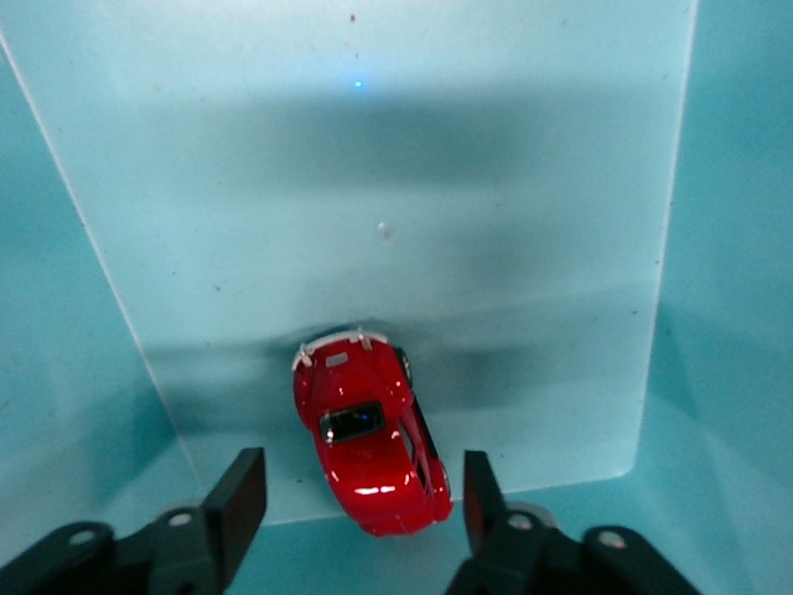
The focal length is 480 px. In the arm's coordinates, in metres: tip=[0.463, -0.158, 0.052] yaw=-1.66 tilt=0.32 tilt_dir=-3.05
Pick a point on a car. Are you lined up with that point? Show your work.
Car: at (356, 403)
Where the gripper would land: (367, 437)
Error right in the picture ≈ -0.003 m
Error up in the picture ≈ 0.013 m
Picture right, in the arm's axes = (cos(yaw), sin(yaw)) = (cos(-1.66), sin(-1.66)) = (-0.089, -0.996)
Picture up, in the arm's axes = (-sin(yaw), cos(yaw)) = (0.996, -0.089)
Move = error right * picture right + error up * picture up = -0.003 * (-0.089, -0.996) + 0.013 * (0.996, -0.089) = (0.013, 0.002) m
Target = tip + move = (0.463, -0.158) + (0.013, 0.002) = (0.476, -0.156) m
Distance to move = sqrt(0.013^2 + 0.002^2) = 0.013 m
Lined up (within 0.02 m)? 0.013 < 0.02, so yes
